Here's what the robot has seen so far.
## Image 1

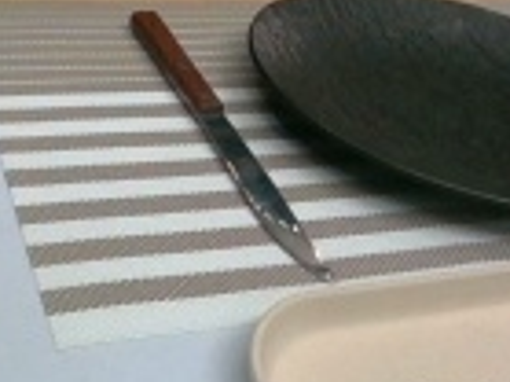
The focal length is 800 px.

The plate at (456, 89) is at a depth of 432 millimeters.
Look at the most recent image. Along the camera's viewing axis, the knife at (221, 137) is 351 millimeters out.
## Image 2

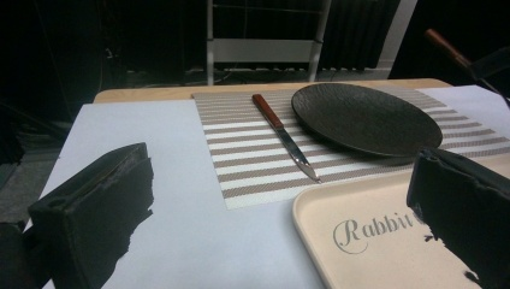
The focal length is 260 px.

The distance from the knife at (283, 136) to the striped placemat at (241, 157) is 68 millimeters.
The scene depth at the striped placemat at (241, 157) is 304 millimeters.
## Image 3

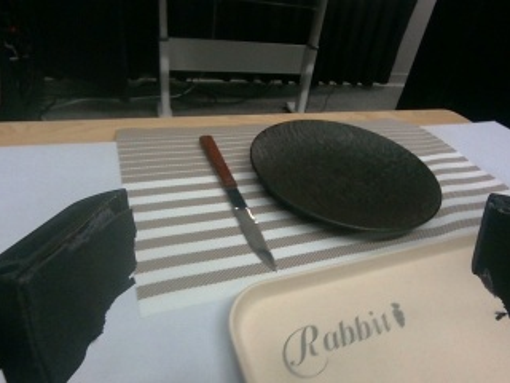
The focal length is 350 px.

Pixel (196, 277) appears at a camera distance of 260 millimeters.
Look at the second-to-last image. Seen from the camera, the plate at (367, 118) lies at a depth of 394 millimeters.
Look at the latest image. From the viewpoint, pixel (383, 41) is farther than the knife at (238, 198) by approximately 2087 millimeters.
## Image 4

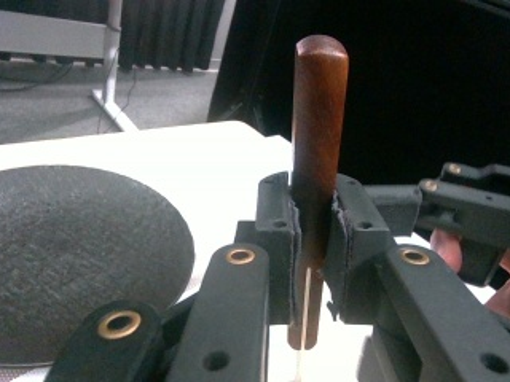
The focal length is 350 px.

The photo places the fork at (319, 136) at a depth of 82 millimeters.
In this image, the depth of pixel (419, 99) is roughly 916 millimeters.
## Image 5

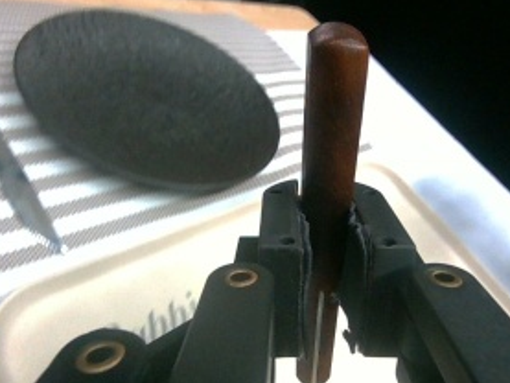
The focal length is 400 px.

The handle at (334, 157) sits 84 millimeters from the camera.
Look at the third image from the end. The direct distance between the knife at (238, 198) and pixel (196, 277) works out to 96 millimeters.
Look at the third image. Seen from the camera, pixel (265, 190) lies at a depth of 355 millimeters.
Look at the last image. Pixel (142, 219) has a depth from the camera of 274 millimeters.
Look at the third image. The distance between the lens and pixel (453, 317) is 254 millimeters.
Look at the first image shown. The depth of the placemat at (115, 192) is 312 millimeters.
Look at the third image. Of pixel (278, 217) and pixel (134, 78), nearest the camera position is pixel (278, 217).
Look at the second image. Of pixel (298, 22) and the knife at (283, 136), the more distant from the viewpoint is pixel (298, 22).
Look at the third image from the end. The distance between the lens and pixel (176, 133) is 433 millimeters.
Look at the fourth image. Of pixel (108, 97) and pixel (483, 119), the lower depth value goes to pixel (483, 119).
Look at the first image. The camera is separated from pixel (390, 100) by 407 millimeters.
